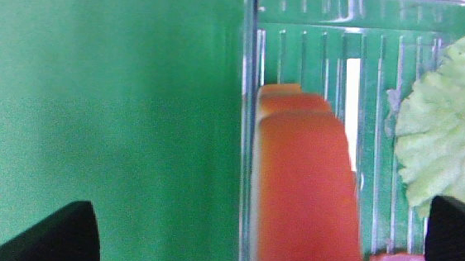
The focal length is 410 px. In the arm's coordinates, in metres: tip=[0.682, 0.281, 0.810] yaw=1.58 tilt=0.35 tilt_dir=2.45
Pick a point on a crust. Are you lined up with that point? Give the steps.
Crust: pixel (306, 213)
Spot straight below the gripper: (262, 227)
Error right in the picture ≈ -0.002 m
Error up in the picture ≈ 0.018 m
Picture right, in the arm's axes = (cos(yaw), sin(yaw)) = (cos(1.58), sin(1.58)) = (-0.009, 1.000)
Picture up, in the arm's axes = (-sin(yaw), cos(yaw)) = (-1.000, -0.009)
Move = error right × picture right + error up × picture up = -0.002 × (-0.009, 1.000) + 0.018 × (-1.000, -0.009) = (-0.018, -0.002) m
New position = tip + move = (0.682, 0.281) + (-0.018, -0.002) = (0.664, 0.279) m
Distance to move = √((-0.018)² + (-0.002)²) = 0.018 m
Lined up (within 0.02 m)? 0.018 < 0.02, so yes
